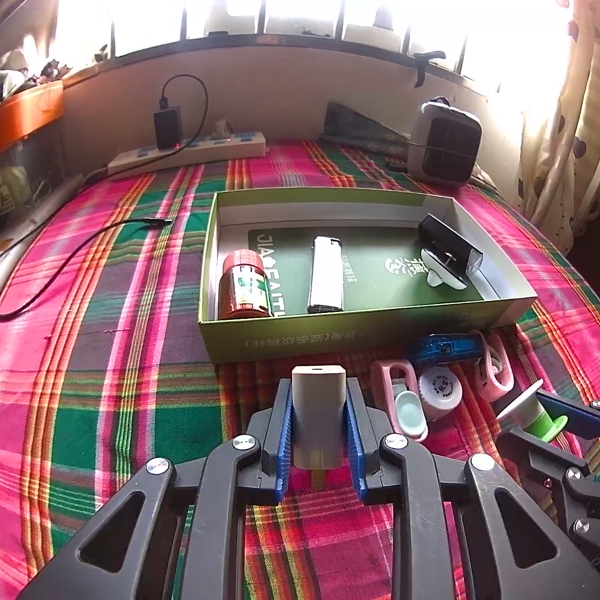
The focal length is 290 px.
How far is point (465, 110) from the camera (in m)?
0.451
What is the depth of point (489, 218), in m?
0.344
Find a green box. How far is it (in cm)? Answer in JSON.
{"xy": [363, 335], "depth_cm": 15.6}
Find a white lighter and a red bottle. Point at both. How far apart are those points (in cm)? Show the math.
White lighter: pixel (327, 275), depth ≈ 19.2 cm
Red bottle: pixel (245, 291), depth ≈ 14.4 cm
Offset in the image plane ≈ 4.6 cm
Depth offset = 19.2 − 14.4 = 4.8 cm
Straight-line distance = √(offset in the image plane² + depth offset²) = √(4.6² + 4.8²) = 6.6 cm
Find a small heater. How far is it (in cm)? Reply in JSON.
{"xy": [446, 148], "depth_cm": 33.6}
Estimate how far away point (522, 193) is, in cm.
46.2
